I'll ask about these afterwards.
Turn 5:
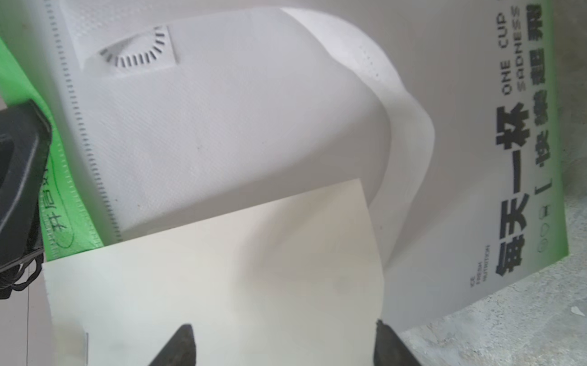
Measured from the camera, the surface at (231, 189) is 123 mm away.
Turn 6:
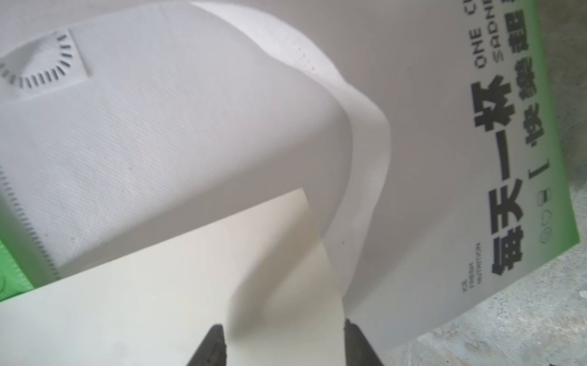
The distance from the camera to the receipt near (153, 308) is 113 mm.
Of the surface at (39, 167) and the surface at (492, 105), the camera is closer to the surface at (39, 167).
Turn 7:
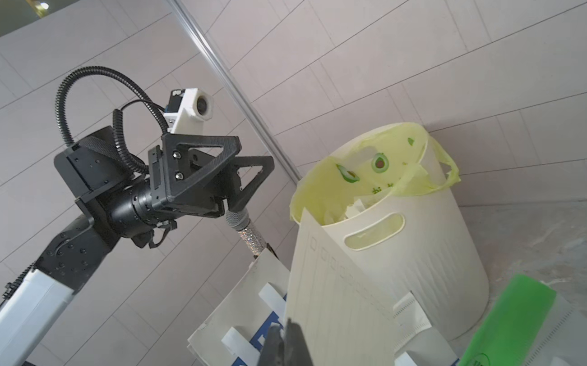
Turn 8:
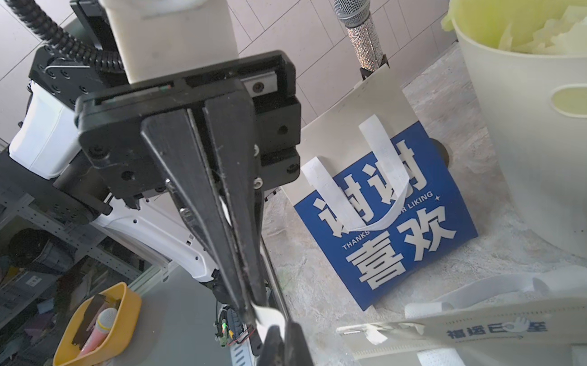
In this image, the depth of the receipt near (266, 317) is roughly 108 mm.
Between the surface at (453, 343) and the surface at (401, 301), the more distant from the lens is the surface at (401, 301).
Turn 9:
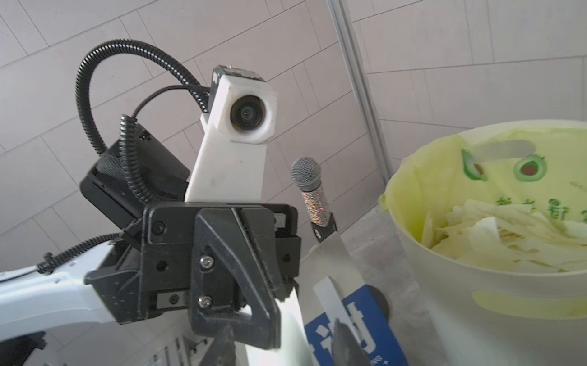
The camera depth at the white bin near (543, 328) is 290 mm.
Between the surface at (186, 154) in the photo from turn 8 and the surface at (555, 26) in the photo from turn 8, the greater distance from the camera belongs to the surface at (555, 26) in the photo from turn 8.
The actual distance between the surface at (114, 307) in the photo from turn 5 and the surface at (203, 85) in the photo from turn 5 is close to 97 mm.
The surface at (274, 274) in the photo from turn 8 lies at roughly 644 mm from the camera.
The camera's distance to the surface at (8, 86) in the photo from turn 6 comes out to 92 mm.
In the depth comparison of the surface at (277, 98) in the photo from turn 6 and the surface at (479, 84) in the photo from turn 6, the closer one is the surface at (277, 98) in the photo from turn 6.
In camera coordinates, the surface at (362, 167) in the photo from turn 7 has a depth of 655 mm.
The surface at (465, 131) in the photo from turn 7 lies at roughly 635 mm from the camera.
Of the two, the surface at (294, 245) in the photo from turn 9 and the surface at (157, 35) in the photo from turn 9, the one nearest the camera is the surface at (294, 245) in the photo from turn 9.
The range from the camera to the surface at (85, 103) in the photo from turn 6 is 96 mm.
